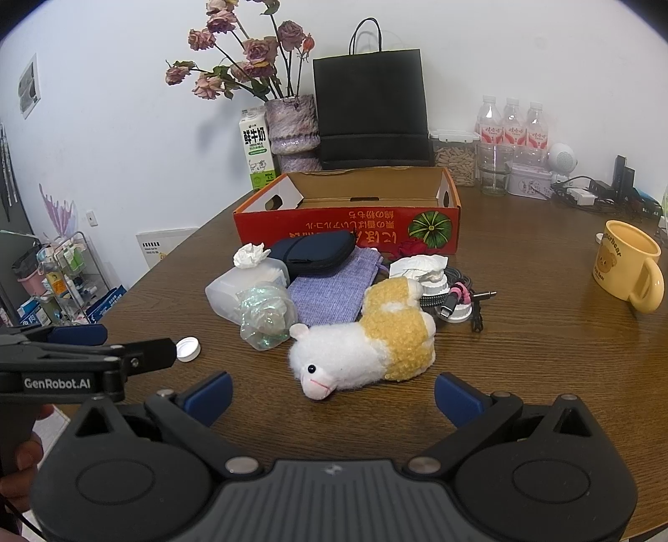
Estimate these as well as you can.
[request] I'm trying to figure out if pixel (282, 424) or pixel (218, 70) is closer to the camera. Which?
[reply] Pixel (282, 424).
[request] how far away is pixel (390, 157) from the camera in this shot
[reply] 65.8 centimetres.
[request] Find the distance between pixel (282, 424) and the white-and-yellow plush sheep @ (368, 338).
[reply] 10.0 centimetres.
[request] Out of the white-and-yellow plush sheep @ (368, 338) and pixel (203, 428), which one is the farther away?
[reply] The white-and-yellow plush sheep @ (368, 338).
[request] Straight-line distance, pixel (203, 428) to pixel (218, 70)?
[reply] 81.6 centimetres.
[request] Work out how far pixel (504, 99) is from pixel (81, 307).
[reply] 216.1 centimetres.
